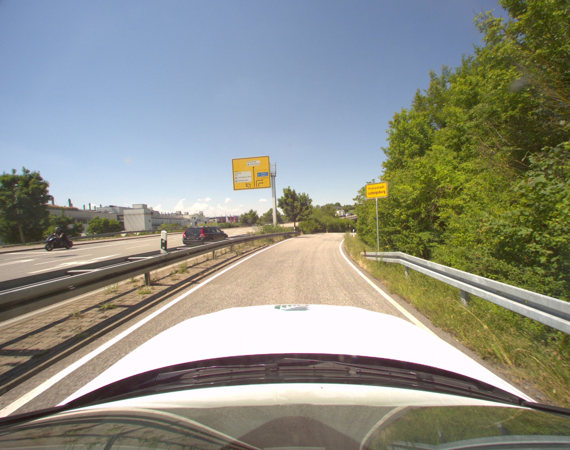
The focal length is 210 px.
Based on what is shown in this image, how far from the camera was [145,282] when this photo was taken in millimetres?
5317

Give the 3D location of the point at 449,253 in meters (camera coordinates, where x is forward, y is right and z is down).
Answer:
(6.43, 4.85, 0.88)

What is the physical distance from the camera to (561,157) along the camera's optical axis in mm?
3767

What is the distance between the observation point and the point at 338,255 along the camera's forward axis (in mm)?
10706

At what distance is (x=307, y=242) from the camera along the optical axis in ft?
59.1

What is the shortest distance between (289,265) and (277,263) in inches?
22.5

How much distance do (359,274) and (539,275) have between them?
3554 millimetres

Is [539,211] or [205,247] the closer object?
[539,211]

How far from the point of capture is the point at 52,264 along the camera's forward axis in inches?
357

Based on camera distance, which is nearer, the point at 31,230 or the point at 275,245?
the point at 275,245

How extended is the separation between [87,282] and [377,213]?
31.0ft

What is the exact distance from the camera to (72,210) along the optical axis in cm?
7772

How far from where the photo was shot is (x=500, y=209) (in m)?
4.46

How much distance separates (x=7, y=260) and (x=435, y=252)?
19463mm

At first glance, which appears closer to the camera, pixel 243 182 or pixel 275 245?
pixel 275 245

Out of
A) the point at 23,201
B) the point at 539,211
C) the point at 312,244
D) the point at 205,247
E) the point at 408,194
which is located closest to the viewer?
the point at 539,211

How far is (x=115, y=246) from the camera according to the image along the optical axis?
58.2 ft

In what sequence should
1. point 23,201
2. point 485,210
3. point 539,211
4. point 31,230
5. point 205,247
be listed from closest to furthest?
point 539,211, point 485,210, point 205,247, point 23,201, point 31,230

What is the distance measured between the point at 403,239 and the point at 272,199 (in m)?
16.8

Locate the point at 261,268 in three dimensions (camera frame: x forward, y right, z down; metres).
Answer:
(7.37, -0.94, 1.53)

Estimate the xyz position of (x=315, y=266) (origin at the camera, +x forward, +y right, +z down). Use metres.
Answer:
(7.79, 0.98, 1.55)

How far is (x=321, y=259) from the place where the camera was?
373 inches

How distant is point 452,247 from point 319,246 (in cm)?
972
